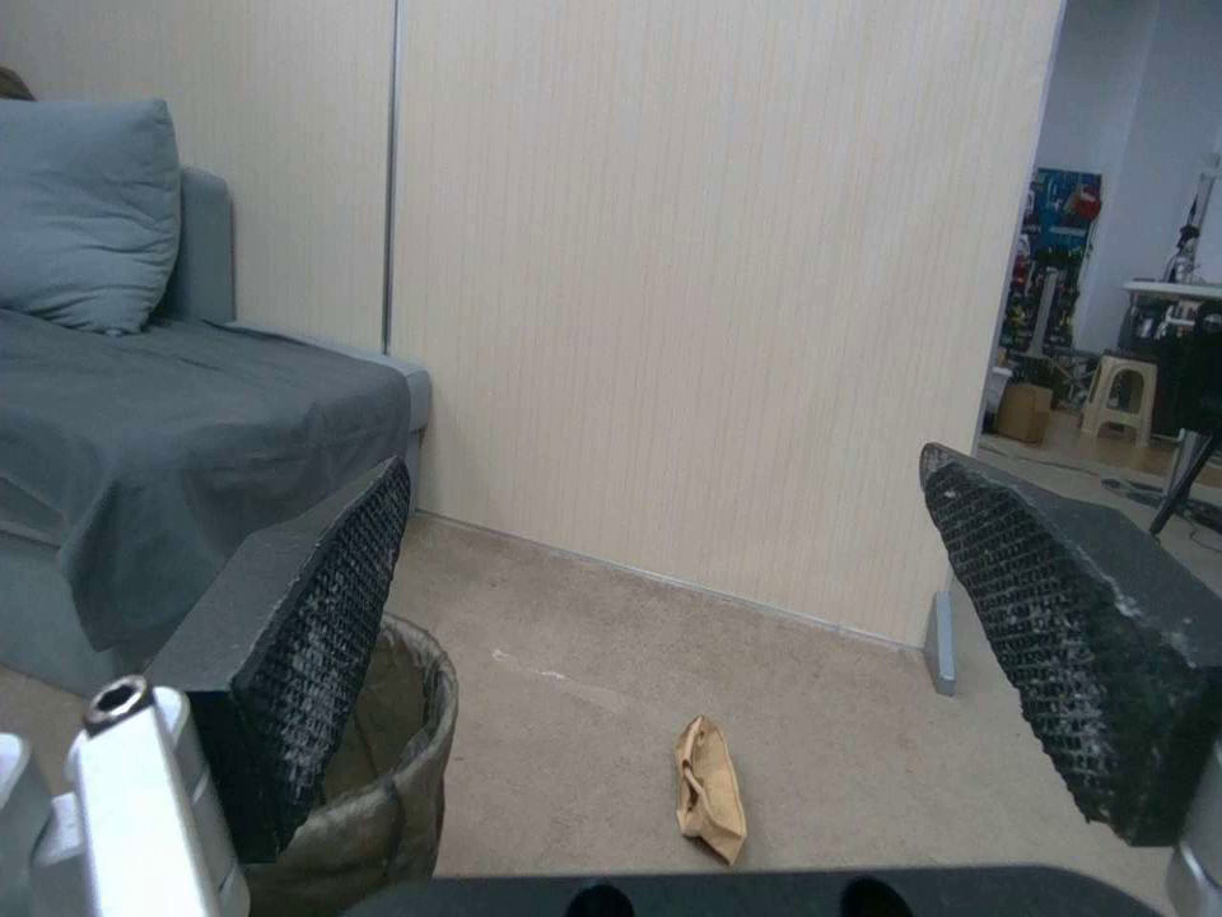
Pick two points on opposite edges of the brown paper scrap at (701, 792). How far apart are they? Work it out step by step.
Actual size ≈ 8.4 cm
Endpoints: (677, 797), (739, 785)
Size in the image = √((739 - 677)² + (797 - 785)²) = 63 px
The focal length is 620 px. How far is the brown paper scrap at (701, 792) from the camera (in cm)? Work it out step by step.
Depth = focal length × actual size / size in the image = 620 × 8.4 / 63 = 82.7 cm
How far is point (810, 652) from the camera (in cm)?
125.0
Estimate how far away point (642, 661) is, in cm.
112.8
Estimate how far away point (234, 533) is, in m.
0.90
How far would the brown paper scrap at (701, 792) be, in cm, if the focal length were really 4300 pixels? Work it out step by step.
Depth = focal length × actual size / size in the image = 4300 × 8.4 / 63 = 573.3 cm
